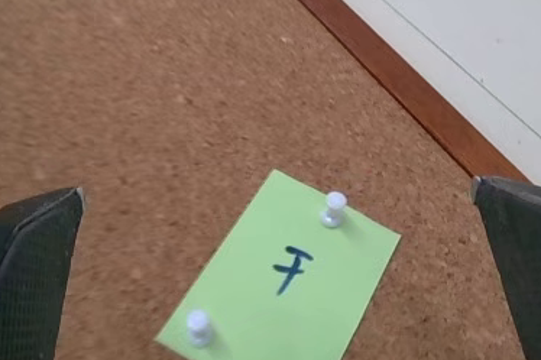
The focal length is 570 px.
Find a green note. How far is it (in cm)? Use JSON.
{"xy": [272, 336], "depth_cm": 17.5}
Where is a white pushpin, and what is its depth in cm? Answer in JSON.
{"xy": [334, 214], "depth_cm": 19.6}
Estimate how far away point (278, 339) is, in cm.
17.4
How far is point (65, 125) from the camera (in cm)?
21.7
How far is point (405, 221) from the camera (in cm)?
20.3
